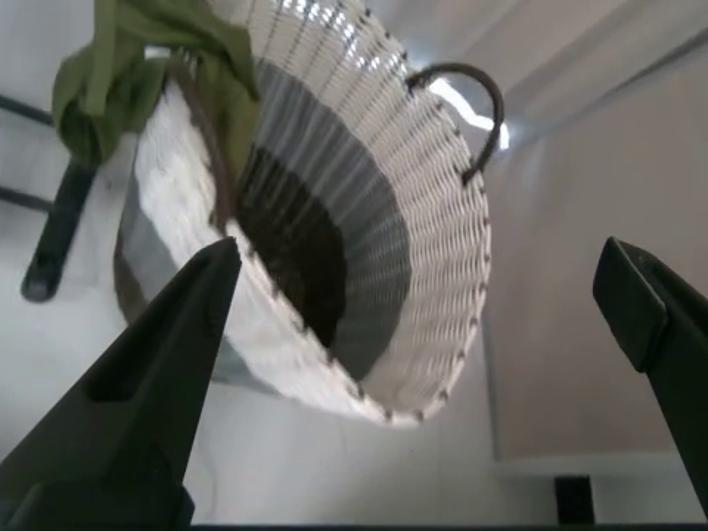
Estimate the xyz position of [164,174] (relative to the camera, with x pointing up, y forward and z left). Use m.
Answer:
(0.082, 0.439, 0.170)

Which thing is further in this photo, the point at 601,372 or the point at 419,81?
the point at 601,372

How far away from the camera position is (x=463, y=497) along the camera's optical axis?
1.004 m

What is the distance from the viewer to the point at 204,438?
2.503 feet

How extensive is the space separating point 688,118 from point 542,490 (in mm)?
909

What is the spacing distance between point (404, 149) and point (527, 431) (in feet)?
2.378

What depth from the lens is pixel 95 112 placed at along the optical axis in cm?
38.5

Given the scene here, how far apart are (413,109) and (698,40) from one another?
0.896 meters

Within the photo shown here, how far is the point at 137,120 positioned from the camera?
42.2 centimetres

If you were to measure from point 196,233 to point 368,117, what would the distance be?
0.331 m

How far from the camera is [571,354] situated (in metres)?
0.984

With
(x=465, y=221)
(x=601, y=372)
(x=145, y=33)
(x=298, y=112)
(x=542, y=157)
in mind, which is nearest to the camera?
(x=145, y=33)

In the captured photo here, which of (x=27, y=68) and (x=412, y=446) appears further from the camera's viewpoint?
(x=412, y=446)

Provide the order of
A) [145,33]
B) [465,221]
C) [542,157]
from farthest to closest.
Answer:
[542,157] → [465,221] → [145,33]

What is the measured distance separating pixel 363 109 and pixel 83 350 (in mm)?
538

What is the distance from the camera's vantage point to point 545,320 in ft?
3.458

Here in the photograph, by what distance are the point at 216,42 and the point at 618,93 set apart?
1.051 m

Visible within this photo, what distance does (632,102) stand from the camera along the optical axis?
1.044 meters

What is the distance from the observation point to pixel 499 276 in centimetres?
119.4

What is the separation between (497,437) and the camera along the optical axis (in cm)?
108.2

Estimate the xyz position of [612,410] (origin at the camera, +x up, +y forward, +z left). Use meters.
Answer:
(-0.283, 0.888, -0.505)

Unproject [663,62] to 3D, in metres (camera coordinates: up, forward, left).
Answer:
(0.495, 1.099, -0.754)

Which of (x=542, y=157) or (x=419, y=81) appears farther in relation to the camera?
(x=542, y=157)
